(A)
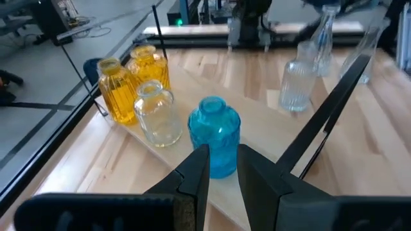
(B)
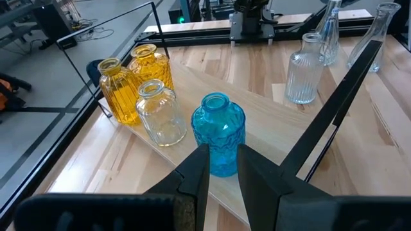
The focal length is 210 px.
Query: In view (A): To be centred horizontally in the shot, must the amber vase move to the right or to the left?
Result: Right.
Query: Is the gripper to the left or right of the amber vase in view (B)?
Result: Right.
